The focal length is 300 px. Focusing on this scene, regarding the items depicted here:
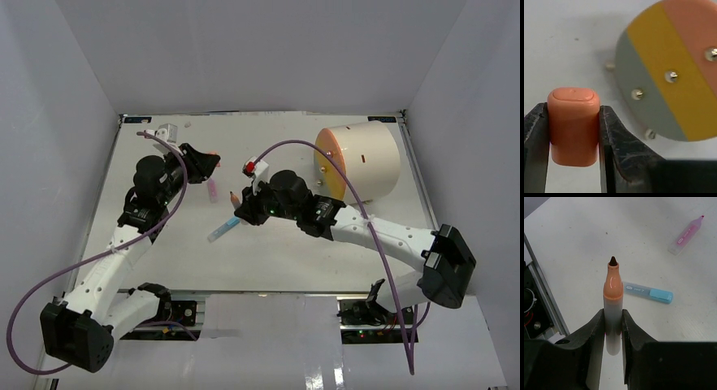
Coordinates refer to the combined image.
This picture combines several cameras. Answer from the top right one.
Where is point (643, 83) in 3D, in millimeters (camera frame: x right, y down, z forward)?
(40, -23, 524)

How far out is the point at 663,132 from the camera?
54.0cm

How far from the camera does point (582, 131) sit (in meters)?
0.136

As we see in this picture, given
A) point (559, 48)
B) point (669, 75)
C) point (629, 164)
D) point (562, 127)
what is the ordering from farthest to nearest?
1. point (559, 48)
2. point (669, 75)
3. point (562, 127)
4. point (629, 164)

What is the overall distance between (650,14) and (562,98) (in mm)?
381

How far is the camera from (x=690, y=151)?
0.662 meters

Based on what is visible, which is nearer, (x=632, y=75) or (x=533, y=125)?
(x=533, y=125)

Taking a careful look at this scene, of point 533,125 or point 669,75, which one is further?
point 669,75

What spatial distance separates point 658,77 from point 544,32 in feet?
0.715

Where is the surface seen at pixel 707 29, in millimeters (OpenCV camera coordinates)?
(122, -96, 432)

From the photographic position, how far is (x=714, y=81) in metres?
0.450

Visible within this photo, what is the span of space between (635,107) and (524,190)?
1.570 feet

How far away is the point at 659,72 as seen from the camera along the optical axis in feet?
1.631

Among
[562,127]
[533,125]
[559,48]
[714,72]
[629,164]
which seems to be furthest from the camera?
[559,48]

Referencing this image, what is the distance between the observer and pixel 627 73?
1.774 ft

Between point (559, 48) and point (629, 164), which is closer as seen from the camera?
point (629, 164)

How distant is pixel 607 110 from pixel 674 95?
37.4 cm

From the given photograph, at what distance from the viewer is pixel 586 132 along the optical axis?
0.448 feet

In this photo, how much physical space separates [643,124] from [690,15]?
0.785ft

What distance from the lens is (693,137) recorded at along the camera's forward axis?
503mm

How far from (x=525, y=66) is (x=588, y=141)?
1.186ft

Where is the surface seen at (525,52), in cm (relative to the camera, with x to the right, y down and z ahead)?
(-15.7, -7.3, 47.7)

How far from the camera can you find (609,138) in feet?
0.329
